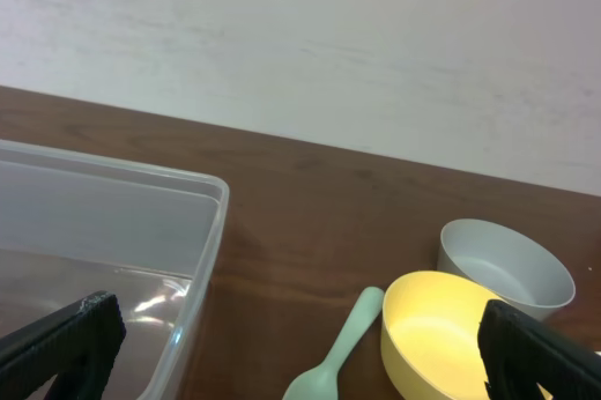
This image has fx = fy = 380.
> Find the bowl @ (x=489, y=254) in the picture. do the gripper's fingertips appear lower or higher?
The gripper's fingertips are lower in the picture.
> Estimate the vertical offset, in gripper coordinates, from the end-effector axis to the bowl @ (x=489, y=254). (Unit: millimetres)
You'd move 160 millimetres down.
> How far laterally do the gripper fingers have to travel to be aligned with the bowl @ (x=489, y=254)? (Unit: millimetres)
It's 209 millimetres to the right.
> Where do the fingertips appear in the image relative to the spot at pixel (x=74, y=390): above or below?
The fingertips appear above the spot at pixel (x=74, y=390) in the image.
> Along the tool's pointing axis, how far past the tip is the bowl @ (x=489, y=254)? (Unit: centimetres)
Close to 26.8 centimetres.
